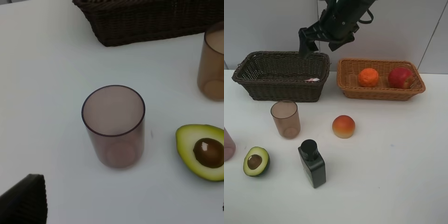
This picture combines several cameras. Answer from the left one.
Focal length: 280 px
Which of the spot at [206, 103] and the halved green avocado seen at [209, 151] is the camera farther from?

spot at [206, 103]

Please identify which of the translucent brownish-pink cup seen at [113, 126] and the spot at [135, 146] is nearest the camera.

spot at [135, 146]

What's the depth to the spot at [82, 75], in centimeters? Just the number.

48.9

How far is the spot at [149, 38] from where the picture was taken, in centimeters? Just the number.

51.4

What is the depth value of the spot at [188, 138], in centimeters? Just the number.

36.4

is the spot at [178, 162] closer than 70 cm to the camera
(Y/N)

Y

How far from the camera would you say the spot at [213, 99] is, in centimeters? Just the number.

42.6

